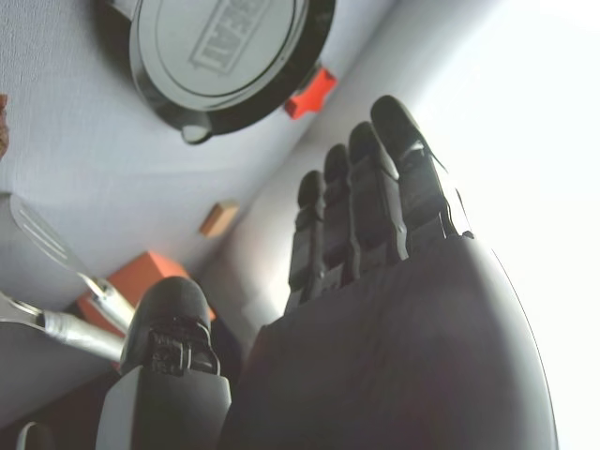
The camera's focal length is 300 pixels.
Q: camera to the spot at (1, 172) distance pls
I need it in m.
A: around 0.174 m
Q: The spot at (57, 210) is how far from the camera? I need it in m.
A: around 0.224 m
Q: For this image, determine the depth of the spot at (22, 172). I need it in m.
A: around 0.183 m
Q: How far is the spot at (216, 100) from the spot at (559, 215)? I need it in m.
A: around 0.340 m
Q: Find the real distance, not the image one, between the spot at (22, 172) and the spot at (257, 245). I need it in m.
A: around 0.288 m
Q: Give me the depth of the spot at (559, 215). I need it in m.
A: around 0.304 m
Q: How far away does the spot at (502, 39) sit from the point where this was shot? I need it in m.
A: around 0.270 m
